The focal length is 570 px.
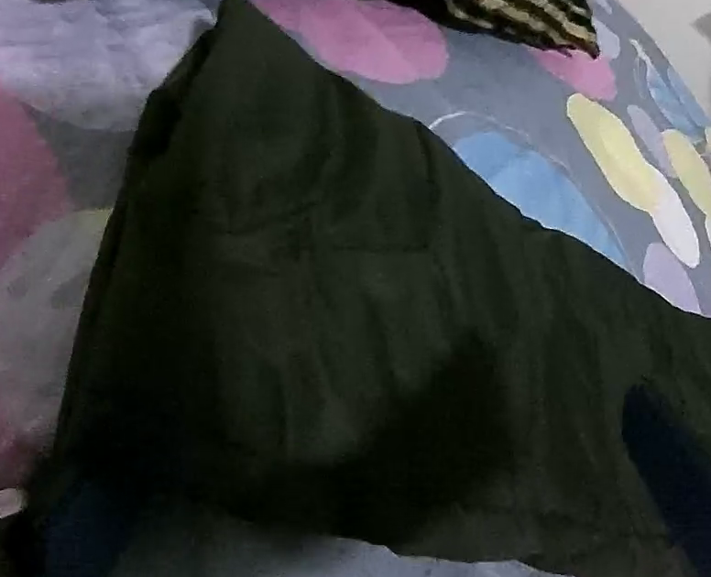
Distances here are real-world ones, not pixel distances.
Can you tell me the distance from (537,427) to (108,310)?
0.125 meters

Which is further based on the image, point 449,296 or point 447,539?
point 449,296

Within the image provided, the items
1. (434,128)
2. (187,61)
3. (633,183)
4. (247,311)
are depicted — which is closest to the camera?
(247,311)

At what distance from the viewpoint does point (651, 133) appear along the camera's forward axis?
16.91 inches

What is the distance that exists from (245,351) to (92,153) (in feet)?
0.204

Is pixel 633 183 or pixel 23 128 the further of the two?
pixel 633 183

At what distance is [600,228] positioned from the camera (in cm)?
28.5

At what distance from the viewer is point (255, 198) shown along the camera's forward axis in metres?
0.144

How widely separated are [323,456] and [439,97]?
176 mm

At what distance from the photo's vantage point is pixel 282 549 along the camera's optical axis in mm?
116

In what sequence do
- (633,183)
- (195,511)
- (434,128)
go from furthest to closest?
(633,183)
(434,128)
(195,511)

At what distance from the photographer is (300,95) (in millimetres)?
164

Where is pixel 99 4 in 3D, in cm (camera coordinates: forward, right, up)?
(14.6, -8.1, 8.5)

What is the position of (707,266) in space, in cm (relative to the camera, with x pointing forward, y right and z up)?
(37.9, 27.2, 1.1)

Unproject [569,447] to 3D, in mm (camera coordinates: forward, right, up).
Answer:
(166, 66, -52)

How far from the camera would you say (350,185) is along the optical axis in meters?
0.163

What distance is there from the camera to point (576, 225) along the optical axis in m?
0.269

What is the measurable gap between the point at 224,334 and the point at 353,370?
34 millimetres

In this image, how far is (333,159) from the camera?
0.162 meters

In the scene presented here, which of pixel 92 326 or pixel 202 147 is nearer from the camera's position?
pixel 92 326

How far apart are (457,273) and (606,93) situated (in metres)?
0.313

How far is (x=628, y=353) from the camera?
0.697 feet

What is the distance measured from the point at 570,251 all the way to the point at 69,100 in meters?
0.195
